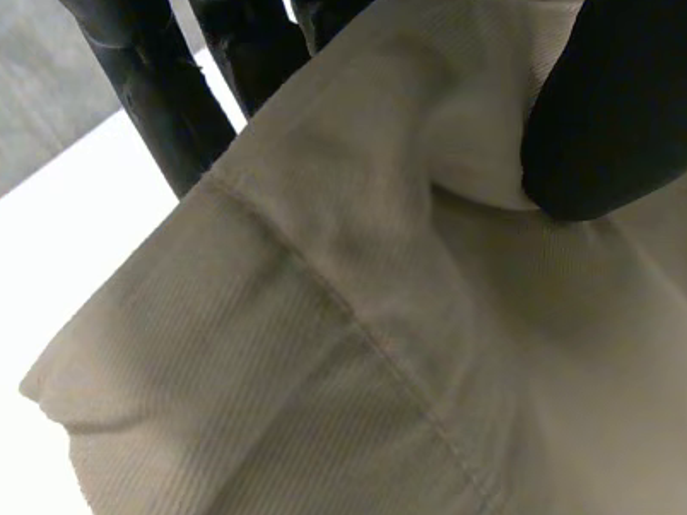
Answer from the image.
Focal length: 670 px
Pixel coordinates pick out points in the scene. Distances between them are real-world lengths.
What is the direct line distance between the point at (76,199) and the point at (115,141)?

3.5 inches.

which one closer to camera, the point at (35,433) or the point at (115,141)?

The point at (35,433).

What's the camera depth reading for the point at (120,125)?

29.3 inches.

